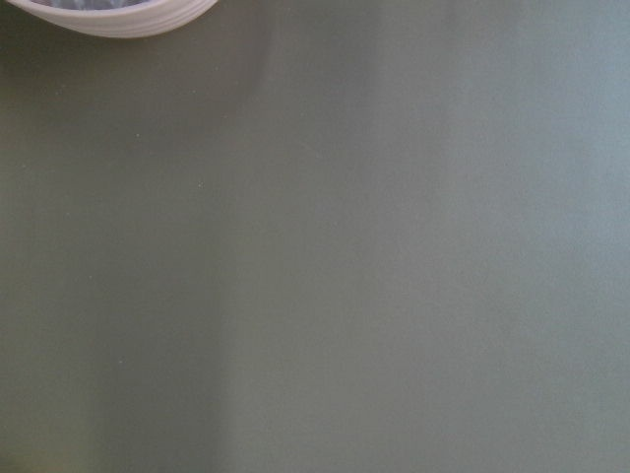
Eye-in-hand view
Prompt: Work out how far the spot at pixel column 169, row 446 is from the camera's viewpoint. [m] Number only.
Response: 0.327

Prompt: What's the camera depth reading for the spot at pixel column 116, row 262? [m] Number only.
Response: 0.328

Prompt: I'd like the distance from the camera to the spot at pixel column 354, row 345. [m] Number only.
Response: 0.338

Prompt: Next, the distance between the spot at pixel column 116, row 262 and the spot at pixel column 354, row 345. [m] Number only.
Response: 0.183

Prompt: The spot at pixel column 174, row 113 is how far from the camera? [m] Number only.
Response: 0.333

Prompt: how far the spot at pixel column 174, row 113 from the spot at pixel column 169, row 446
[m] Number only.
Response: 0.241

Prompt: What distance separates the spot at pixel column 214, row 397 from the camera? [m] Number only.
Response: 0.330

